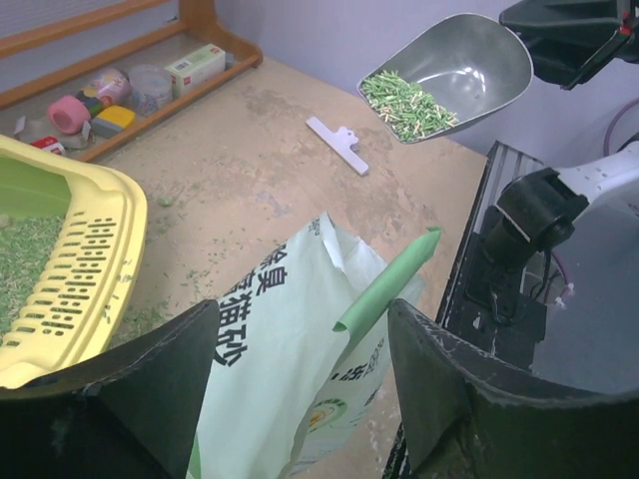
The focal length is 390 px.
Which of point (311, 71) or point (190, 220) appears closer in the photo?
point (190, 220)

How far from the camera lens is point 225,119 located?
0.641 meters

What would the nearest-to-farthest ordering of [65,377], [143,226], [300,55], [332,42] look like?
[65,377], [143,226], [332,42], [300,55]

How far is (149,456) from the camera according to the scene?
3.34 inches

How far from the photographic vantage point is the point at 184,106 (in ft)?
2.064

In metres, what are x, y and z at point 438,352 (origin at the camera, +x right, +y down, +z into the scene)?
(0.027, 0.026, 0.091)

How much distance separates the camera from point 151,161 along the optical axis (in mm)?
551

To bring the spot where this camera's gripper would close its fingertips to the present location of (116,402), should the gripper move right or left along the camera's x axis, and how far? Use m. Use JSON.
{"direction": "left", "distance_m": 0.030}

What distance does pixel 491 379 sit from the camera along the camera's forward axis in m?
0.074

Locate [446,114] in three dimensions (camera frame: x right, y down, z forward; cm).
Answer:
(8.1, -8.5, 25.6)

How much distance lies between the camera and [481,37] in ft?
0.951

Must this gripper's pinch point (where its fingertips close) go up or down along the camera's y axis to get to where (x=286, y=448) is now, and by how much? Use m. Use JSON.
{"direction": "down", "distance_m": 0.086}

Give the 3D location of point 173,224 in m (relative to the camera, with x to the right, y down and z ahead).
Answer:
(-0.192, -0.024, 0.492)

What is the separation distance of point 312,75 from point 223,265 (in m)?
0.523

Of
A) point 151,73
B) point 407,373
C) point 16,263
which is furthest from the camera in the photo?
point 151,73

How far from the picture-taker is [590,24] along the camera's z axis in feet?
0.903

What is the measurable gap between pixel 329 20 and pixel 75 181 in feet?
1.839

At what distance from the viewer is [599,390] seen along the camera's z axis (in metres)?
0.459

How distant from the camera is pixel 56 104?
1.674ft

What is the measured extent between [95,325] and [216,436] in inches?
6.19

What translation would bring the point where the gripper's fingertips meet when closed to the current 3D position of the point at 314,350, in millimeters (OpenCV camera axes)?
(2, 36, 70)

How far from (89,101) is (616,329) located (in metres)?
0.793

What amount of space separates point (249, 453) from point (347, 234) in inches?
7.87

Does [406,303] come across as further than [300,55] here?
No

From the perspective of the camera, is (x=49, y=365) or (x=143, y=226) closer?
(x=49, y=365)

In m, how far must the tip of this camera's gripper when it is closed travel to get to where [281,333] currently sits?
0.095

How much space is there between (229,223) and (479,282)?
34.4 centimetres
